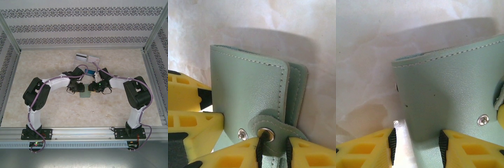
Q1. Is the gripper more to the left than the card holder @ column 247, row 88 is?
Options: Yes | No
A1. No

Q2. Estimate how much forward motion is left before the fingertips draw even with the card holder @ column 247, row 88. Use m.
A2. 0.014 metres

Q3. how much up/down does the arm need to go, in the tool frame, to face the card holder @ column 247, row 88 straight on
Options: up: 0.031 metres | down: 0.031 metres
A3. up: 0.031 metres

